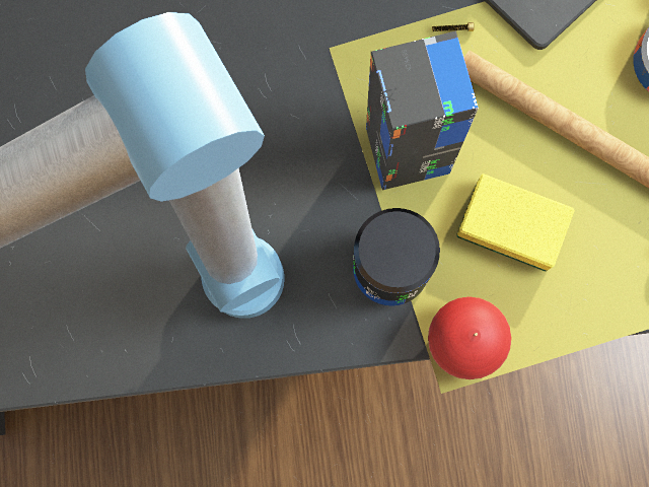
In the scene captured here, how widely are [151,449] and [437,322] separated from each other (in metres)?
1.039

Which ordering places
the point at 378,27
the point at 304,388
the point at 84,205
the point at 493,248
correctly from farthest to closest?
1. the point at 304,388
2. the point at 378,27
3. the point at 493,248
4. the point at 84,205

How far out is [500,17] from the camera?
92.8 centimetres

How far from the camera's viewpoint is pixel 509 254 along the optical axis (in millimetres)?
869

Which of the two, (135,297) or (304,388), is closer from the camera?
(135,297)

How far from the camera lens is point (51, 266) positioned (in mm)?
896

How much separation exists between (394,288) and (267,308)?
0.151 meters

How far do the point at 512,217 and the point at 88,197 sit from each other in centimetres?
51.6

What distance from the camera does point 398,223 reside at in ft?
2.563

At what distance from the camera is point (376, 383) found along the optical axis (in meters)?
1.726

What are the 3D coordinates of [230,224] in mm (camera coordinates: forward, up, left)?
(572, 12, 59)

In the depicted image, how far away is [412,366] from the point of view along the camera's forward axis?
1.730m

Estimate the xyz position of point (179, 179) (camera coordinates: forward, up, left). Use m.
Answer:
(0.408, 0.029, 0.065)

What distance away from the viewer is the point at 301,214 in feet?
2.948

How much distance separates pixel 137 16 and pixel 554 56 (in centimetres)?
42.9

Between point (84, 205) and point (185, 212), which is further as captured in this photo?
point (185, 212)

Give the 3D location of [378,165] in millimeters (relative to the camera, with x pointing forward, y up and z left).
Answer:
(874, 75, -52)

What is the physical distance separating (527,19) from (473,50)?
0.202 ft

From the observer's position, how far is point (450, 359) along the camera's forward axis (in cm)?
81.0

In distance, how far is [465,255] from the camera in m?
0.886

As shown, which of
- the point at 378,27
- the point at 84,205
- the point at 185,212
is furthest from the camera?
the point at 378,27

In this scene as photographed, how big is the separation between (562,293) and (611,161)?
137 millimetres

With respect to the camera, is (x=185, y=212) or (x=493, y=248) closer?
(x=185, y=212)
